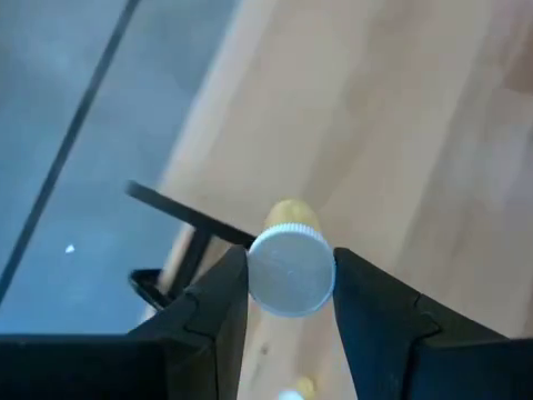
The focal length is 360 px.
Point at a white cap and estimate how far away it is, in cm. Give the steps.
Position in the image: (291, 260)
Opposite edges: (291, 223), (291, 316)
Apparent size = 316 - 223 = 93 px
Physical size ≈ 2.6 cm
Depth = focal length · physical size / apparent size = 360 · 2.6 / 93 = 10.1 cm
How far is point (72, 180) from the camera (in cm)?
156.5
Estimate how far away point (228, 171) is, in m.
0.28
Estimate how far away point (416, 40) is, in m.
0.38
